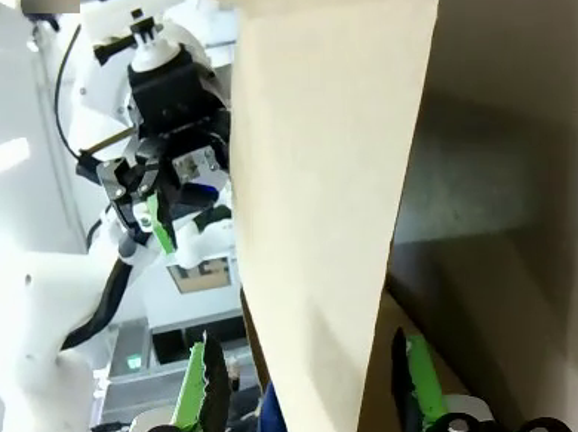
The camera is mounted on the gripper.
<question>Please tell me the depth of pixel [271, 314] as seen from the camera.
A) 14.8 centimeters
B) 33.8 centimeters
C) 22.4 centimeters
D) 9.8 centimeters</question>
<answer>C) 22.4 centimeters</answer>
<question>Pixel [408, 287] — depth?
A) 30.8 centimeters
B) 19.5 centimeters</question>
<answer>A) 30.8 centimeters</answer>
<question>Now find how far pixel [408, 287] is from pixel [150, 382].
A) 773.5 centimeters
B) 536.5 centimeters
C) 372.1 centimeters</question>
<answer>B) 536.5 centimeters</answer>
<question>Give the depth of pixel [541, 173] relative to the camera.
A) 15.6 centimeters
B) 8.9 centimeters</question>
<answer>A) 15.6 centimeters</answer>
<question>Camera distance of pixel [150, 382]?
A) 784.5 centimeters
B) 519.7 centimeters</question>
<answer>B) 519.7 centimeters</answer>
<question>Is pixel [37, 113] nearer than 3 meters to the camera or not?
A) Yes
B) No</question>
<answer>B) No</answer>
